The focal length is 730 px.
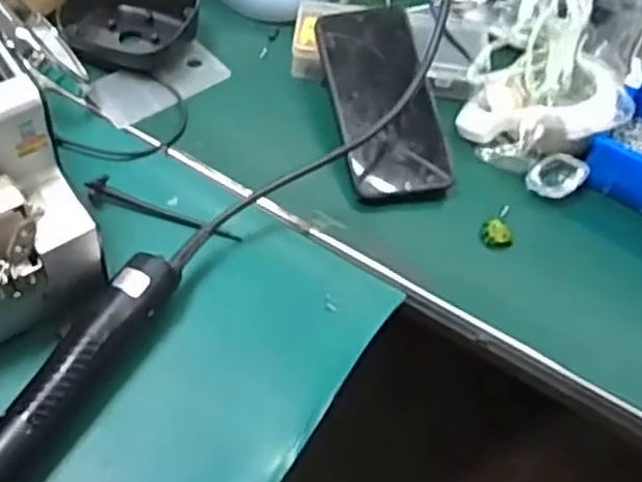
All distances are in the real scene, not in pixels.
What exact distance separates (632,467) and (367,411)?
0.969ft

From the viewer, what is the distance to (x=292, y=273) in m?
0.530

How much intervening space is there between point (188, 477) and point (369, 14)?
39.8 centimetres

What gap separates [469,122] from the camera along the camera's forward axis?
626mm

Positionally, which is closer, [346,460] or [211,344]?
[211,344]

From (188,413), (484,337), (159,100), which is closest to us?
(188,413)

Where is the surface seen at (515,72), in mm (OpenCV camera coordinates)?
(151, -136, 623)

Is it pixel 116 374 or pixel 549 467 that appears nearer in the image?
pixel 116 374

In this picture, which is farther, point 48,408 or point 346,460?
point 346,460

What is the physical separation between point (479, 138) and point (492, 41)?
94 mm

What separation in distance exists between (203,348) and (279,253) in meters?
0.093

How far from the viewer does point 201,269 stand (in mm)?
519

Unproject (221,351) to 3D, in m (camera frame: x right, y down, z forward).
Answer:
(-0.068, 0.074, 0.491)

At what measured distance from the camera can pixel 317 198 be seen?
0.569 meters

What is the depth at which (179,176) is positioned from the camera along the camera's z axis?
0.563 meters

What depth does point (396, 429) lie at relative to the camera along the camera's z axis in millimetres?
984

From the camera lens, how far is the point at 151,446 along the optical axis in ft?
1.474

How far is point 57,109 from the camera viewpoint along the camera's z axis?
0.569 meters

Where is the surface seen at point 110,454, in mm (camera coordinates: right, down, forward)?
(-130, 132, 439)

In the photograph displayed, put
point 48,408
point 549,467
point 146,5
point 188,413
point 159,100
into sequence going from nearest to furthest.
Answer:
point 48,408 < point 188,413 < point 159,100 < point 146,5 < point 549,467

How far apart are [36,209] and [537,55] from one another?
1.380ft

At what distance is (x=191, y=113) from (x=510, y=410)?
580 millimetres

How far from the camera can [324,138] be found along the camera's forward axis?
620 millimetres
